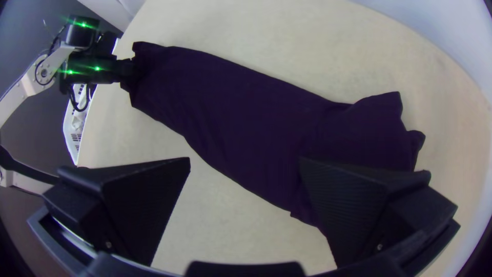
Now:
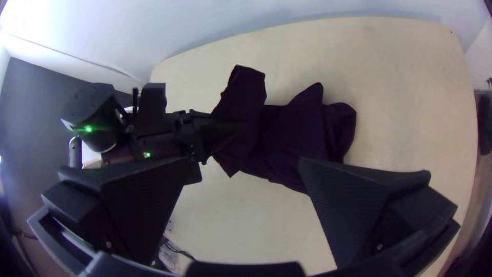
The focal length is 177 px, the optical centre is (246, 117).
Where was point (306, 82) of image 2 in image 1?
[373, 84]
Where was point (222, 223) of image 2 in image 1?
[184, 239]
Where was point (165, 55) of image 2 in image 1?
out of view
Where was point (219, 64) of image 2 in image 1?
[248, 11]
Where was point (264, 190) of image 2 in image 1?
[268, 219]
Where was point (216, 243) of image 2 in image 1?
[168, 256]
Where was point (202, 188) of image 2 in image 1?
hidden
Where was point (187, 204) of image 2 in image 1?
hidden
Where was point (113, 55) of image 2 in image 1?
out of view
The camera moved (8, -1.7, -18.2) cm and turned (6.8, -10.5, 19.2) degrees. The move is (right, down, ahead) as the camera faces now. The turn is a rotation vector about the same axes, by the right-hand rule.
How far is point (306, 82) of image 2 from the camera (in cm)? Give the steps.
Same point in image 1: (373, 84)
Lens distortion: too large to triangulate
Depth by eye ≈ 37.2 cm
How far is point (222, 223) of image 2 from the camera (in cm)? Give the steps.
Same point in image 1: (184, 239)
Lens distortion: too large to triangulate
Depth by eye ≈ 41.7 cm
